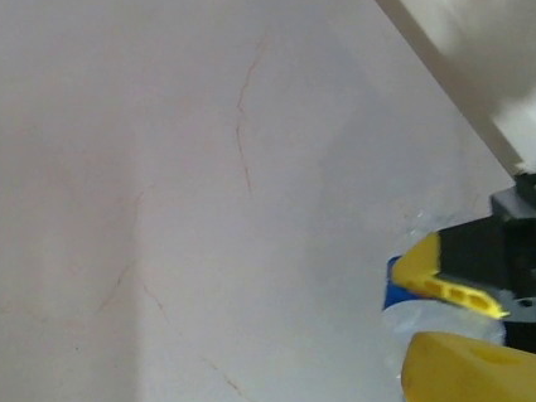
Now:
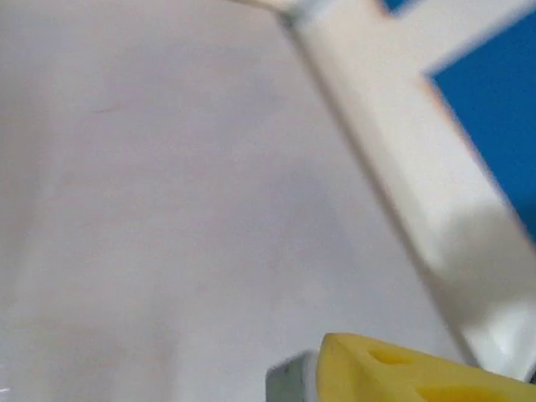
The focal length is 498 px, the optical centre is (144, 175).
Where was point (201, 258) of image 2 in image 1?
[134, 157]
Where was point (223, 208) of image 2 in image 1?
[154, 75]
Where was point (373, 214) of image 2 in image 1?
[364, 11]
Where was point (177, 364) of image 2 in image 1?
[127, 308]
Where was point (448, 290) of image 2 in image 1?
[470, 77]
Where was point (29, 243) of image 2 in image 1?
out of view
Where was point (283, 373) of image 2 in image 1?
moved
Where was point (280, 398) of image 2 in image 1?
moved
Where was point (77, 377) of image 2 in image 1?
out of view
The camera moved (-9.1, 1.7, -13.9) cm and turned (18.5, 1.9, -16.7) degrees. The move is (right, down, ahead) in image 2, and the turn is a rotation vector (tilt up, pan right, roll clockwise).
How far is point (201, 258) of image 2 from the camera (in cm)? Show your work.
In image 1: (134, 157)
Lens distortion: small
With the camera's turn undone = (134, 157) rotated by (-18.5, -1.9, 16.7) degrees = (99, 315)
Disparity in x = 99 − 201 = -102 px
Pixels from centre = 99 − 144 = -45 px
Depth = (focal length × move right − pixels from centre × move ahead) ÷ disparity = (498 × (-9.1) − (-45) × (-13.9)) ÷ (-102) = (-4531.8 − 625.5) ÷ (-102) = -5157.3 ÷ (-102) = 50.6 cm
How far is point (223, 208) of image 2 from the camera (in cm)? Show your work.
In image 1: (154, 75)
Lens distortion: small
With the camera's turn undone = (154, 75) rotated by (-18.5, -1.9, 16.7) degrees = (142, 240)
Disparity in x = 142 − 223 = -81 px
Pixels from centre = 142 − 144 = -2 px
Depth = (focal length × move right − pixels from centre × move ahead) ÷ disparity = (498 × (-9.1) − (-2) × (-13.9)) ÷ (-81) = (-4531.8 − 27.8) ÷ (-81) = -4559.6 ÷ (-81) = 56.3 cm
